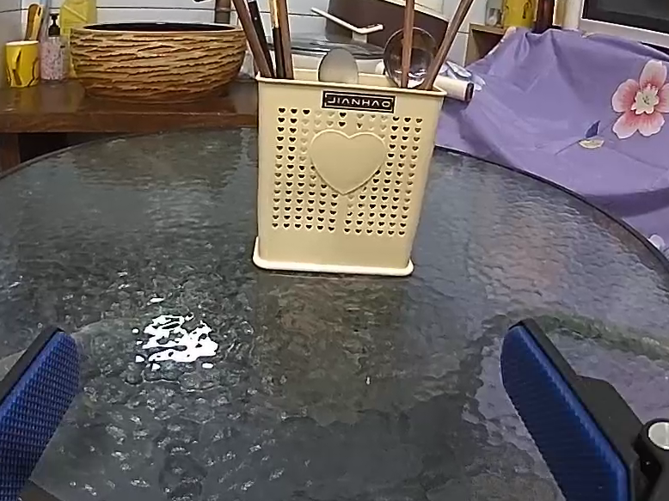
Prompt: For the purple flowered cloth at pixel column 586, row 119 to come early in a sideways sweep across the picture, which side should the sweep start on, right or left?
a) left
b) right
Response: b)

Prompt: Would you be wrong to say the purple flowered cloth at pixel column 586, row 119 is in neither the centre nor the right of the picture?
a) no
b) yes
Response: b)

